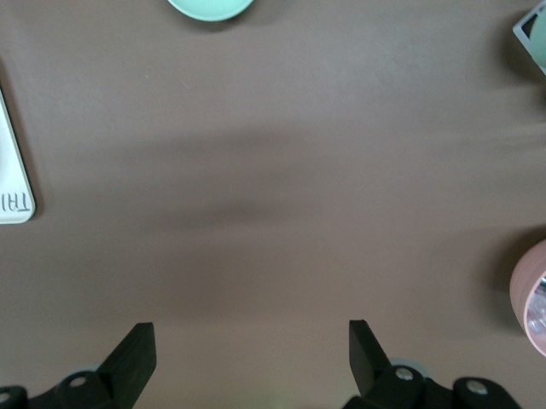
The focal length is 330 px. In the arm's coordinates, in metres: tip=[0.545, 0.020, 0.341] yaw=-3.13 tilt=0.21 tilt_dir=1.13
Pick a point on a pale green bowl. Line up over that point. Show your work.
Pale green bowl: at (224, 13)
Spot straight below the gripper: (286, 176)
Gap right in the picture ≈ -0.074 m
Gap up in the picture ≈ 0.211 m
Picture right, in the arm's axes = (cos(yaw), sin(yaw)) = (cos(-3.13), sin(-3.13)) = (-1.000, -0.012)
Picture up, in the arm's axes = (-sin(yaw), cos(yaw)) = (0.012, -1.000)
Move = gap right · picture right + gap up · picture up = -0.074 · (-1.000, -0.012) + 0.211 · (0.012, -1.000) = (0.077, -0.210) m
New position = tip + move = (0.545, 0.020) + (0.077, -0.210) = (0.622, -0.190) m
Length of the move = √(0.077² + (-0.210)²) = 0.224 m
Lined up to begin with (within 0.02 m)? 0.224 ≥ 0.02, so no
